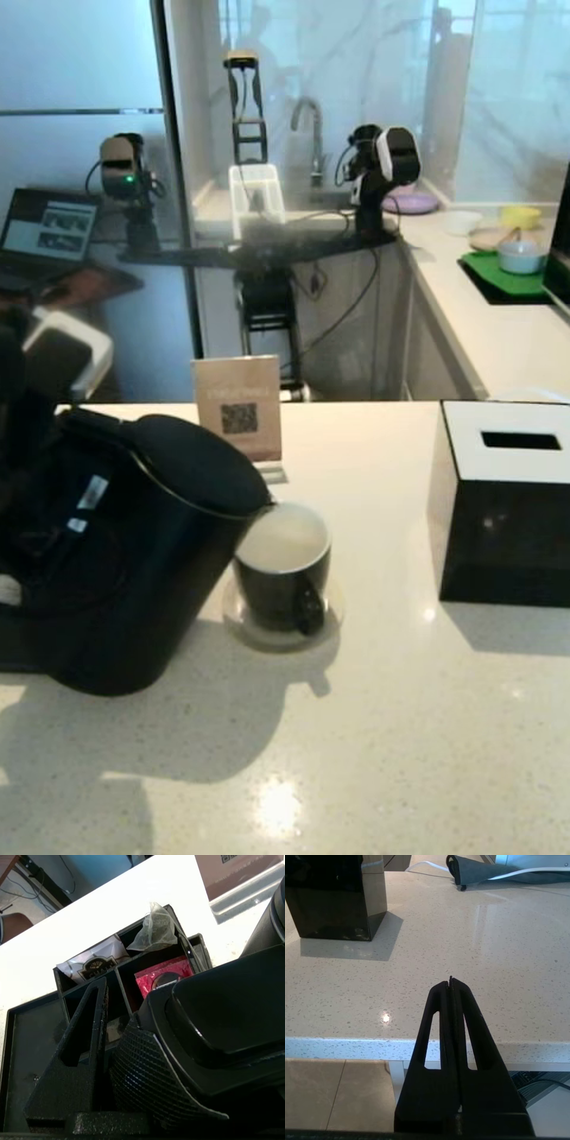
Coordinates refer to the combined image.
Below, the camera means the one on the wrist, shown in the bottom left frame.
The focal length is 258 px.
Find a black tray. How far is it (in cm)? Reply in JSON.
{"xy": [26, 1053], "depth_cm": 43.0}
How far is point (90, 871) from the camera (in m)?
1.88
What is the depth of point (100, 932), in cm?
48.1
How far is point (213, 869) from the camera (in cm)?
33.3
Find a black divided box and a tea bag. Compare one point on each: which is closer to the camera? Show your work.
Black divided box: at (121, 969), depth ≈ 30.8 cm
Tea bag: at (154, 929), depth ≈ 26.8 cm
Comparison: 26.8 < 30.8
Answer: tea bag
